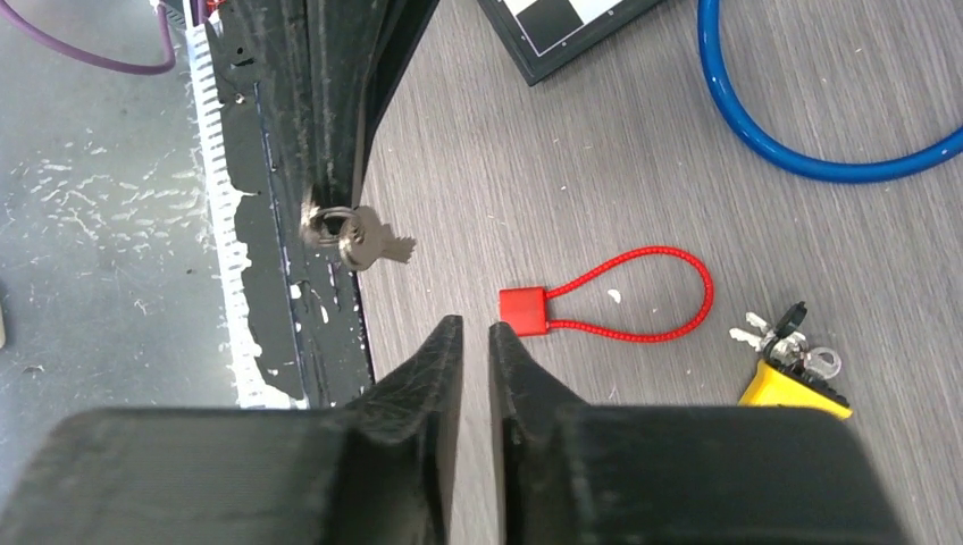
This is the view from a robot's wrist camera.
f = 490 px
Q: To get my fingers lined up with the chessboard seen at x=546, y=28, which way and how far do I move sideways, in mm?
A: 45 mm to the right.
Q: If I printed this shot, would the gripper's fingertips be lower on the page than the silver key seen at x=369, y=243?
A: Yes.
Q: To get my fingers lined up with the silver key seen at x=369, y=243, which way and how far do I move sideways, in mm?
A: 26 mm to the left.
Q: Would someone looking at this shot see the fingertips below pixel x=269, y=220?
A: Yes.
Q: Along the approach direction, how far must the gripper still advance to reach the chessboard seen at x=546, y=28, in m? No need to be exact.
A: Roughly 0.26 m.
